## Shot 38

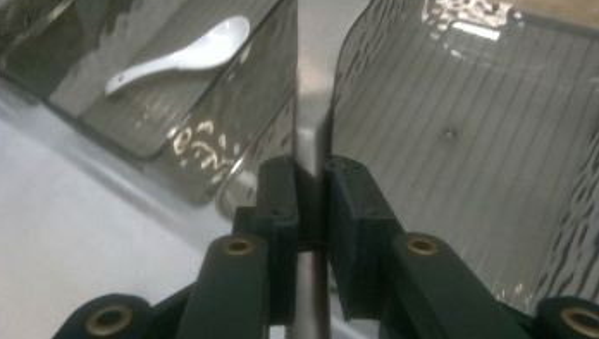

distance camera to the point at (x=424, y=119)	26 centimeters.
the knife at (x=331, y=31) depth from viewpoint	9 centimeters.
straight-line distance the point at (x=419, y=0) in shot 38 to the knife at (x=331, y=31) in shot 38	27 centimeters.
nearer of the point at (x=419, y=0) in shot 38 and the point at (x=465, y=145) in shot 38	The point at (x=465, y=145) in shot 38.
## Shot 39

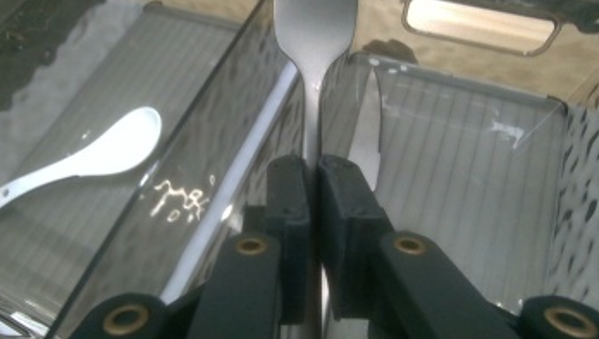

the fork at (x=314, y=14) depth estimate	9 centimeters.
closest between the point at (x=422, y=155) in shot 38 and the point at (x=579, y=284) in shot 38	The point at (x=579, y=284) in shot 38.
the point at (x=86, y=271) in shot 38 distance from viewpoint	25 centimeters.
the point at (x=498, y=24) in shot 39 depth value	23 centimeters.
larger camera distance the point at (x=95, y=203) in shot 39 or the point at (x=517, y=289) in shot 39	The point at (x=95, y=203) in shot 39.
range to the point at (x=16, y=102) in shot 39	24 centimeters.
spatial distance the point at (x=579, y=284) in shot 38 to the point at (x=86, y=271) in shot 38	28 centimeters.
